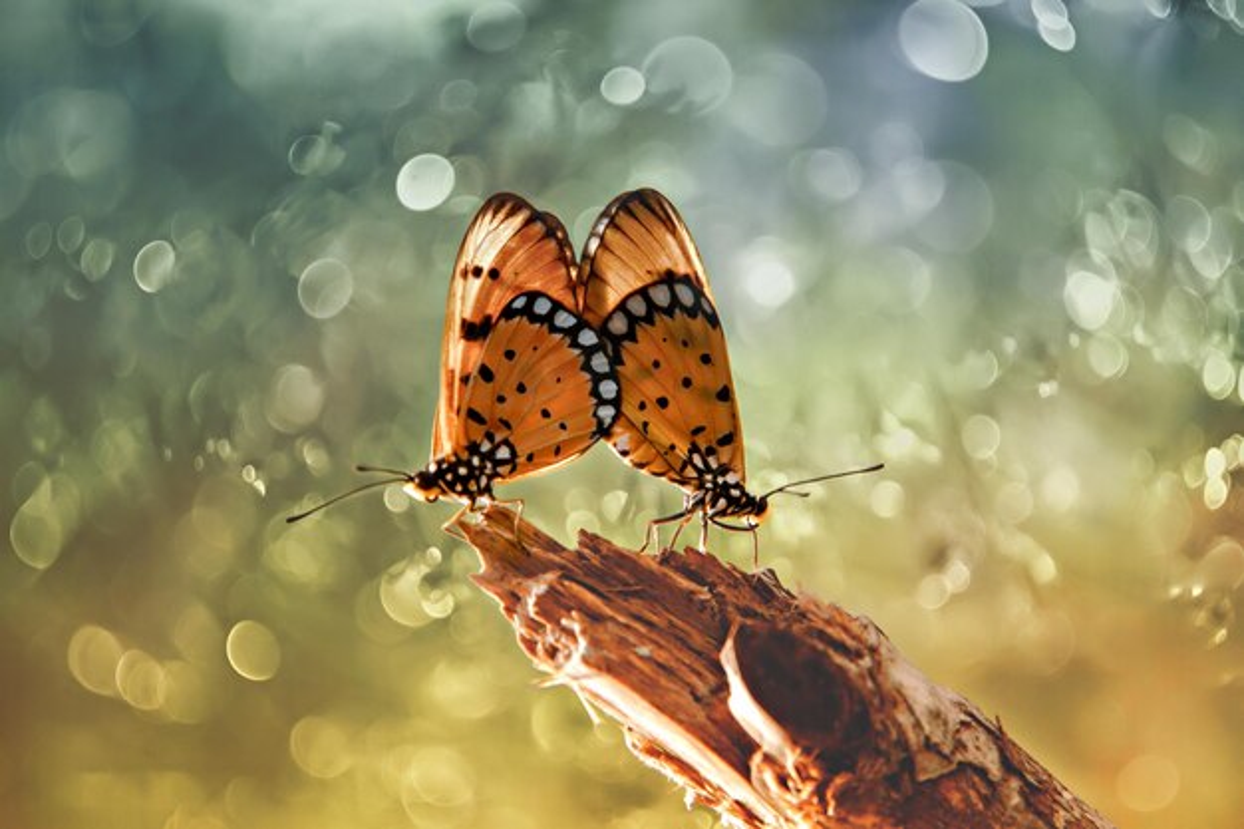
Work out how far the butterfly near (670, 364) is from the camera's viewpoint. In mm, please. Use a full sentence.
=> The z-distance from the camera to the butterfly near (670, 364) is 160 millimeters.
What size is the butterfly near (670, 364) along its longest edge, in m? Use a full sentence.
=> From one end to the other, the butterfly near (670, 364) is roughly 0.032 meters.
